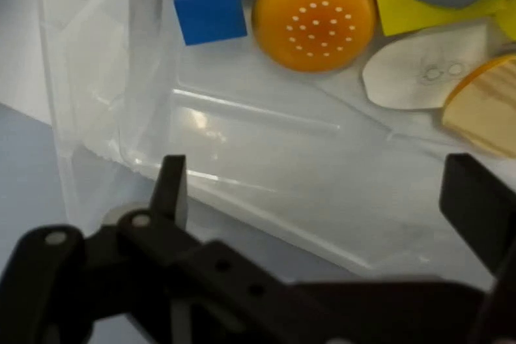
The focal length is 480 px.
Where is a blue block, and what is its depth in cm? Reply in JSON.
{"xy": [211, 16], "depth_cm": 26.7}
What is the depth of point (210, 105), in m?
0.358
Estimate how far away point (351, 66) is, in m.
0.304
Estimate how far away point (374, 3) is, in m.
0.262
